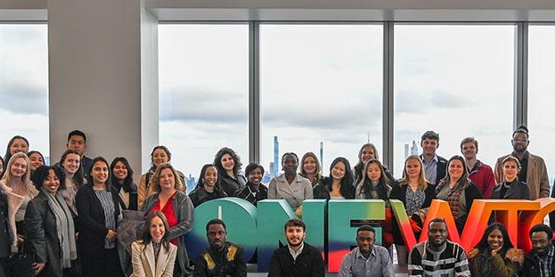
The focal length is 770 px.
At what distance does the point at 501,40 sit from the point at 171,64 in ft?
14.9

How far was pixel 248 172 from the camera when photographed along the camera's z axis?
9002 mm

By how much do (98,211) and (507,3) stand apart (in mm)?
5736

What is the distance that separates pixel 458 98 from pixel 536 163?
6.98 ft

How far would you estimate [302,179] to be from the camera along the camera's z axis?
847 cm

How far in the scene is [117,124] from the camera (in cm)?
955

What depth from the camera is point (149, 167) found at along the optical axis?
9.79 m

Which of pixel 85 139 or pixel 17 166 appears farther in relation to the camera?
pixel 85 139

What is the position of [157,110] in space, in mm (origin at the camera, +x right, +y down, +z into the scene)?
(-1612, -369, 10396)

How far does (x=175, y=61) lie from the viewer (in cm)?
1068

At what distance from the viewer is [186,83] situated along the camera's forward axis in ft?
35.1

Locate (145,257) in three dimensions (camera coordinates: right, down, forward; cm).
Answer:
(-122, 111, 715)

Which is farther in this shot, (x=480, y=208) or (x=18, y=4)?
(x=18, y=4)

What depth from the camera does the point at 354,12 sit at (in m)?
9.98

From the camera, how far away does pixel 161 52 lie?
34.9 ft

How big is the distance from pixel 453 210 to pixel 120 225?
11.0 feet

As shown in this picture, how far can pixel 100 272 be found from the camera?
760 cm

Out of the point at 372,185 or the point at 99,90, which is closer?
the point at 372,185

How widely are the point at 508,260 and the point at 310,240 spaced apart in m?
1.91

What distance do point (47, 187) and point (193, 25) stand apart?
4060 mm

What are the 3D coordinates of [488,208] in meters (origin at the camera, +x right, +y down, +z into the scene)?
(2.08, 0.69, 7.61)
